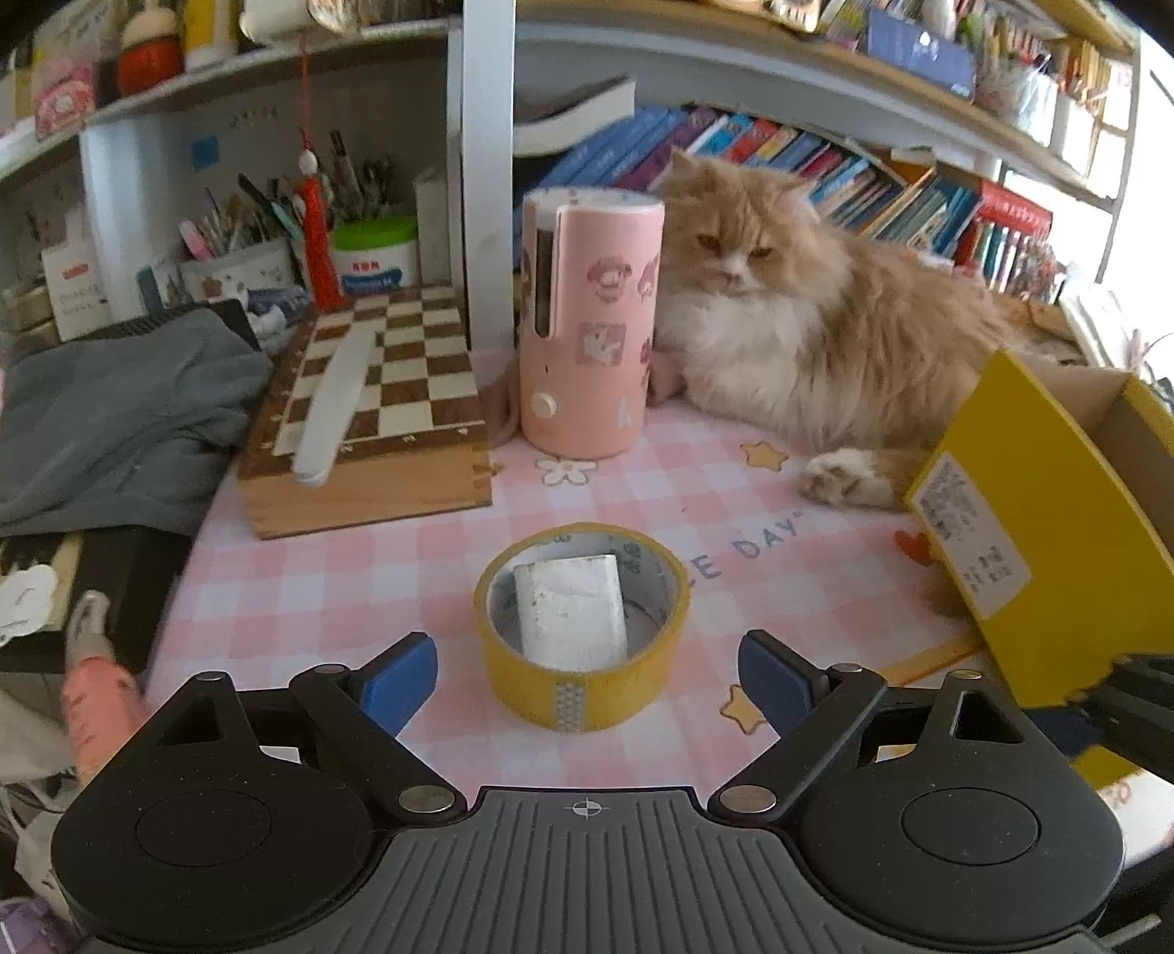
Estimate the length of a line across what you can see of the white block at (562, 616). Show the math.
Physical size ≈ 4.4 cm
Opposite edges: (518, 622), (624, 608)
Apparent size = √((624 - 518)² + (622 - 608)²) = 107 px
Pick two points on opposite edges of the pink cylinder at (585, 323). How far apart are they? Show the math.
Physical size ≈ 7.9 cm
Opposite edges: (521, 318), (653, 330)
Apparent size = √((653 - 521)² + (330 - 318)²) = 133 px
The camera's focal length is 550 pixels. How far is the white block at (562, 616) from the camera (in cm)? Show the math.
Depth = focal length · physical size / apparent size = 550 · 4.4 / 107 = 22.6 cm
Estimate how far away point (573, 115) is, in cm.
38.8
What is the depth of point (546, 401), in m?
0.330
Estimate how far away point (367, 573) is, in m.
0.274
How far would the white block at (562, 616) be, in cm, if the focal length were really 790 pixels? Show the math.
Depth = focal length · physical size / apparent size = 790 · 4.4 / 107 = 32.5 cm
